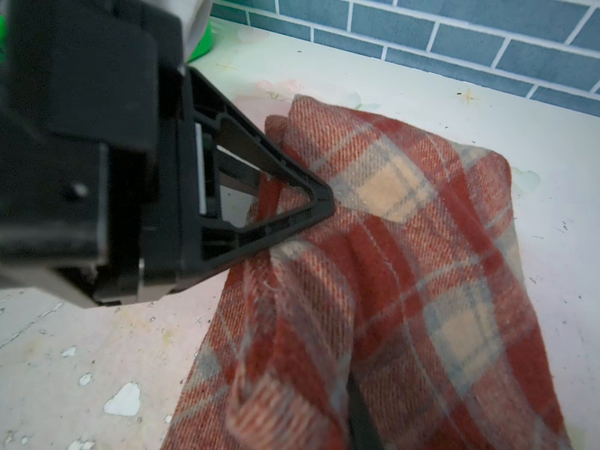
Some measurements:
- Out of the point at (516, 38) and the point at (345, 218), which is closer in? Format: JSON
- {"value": "point at (345, 218)"}
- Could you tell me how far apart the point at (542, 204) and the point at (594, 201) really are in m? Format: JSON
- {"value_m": 0.056}
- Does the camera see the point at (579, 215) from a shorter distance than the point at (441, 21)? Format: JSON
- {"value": true}
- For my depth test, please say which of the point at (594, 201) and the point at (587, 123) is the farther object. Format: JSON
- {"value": "point at (587, 123)"}
